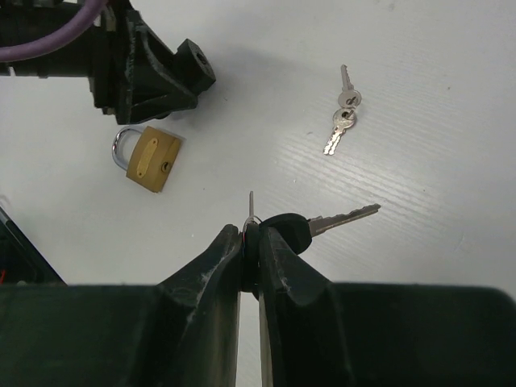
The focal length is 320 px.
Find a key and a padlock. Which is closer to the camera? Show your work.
Key: pixel (344, 118), depth ≈ 28.1 cm
Padlock: pixel (156, 149), depth ≈ 35.6 cm
Comparison: 28.1 < 35.6
Closer to the camera: key
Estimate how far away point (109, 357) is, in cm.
2.9
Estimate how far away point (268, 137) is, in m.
0.314
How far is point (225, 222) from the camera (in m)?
0.320
